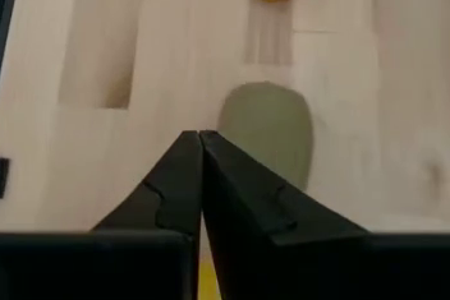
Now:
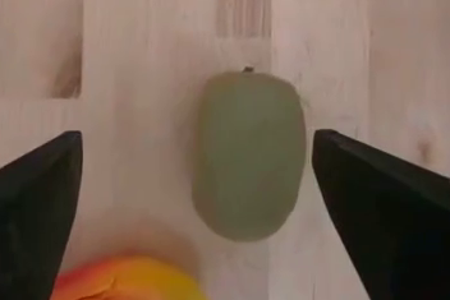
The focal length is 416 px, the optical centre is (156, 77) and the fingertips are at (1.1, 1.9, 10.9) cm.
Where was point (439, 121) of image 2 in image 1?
[446, 147]
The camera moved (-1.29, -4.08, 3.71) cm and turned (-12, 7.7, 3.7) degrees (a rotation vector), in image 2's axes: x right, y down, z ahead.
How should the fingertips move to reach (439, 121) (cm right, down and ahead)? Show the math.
Same point in image 1: (446, 147)
Lens distortion: small
Without the rotation = (446, 147) rotated by (12, -7.7, -3.7) degrees = (368, 42)
Shift in y = 42 - 121 = -79 px
Pixels from centre = 42 - 77 = -35 px
Depth = (focal length * move down - pixels from centre * move ahead) / shift = (416 * (-4.08) - (-35) * 3.71) / (-79) = (-1697.28 - (-129.85)) / (-79) = -1567.43 / (-79) = 19.8 cm
Right of the camera ≈ 13.6 cm
Down from the camera ≈ 2.2 cm
From the fingertips = (right, down, depth) - fingertips = (13.6, 2.2, 19.8) - (1.1, 1.9, 10.9) = (12.5, 0.3, 8.9) cm
If I closed now, would that point be between the fingertips? no
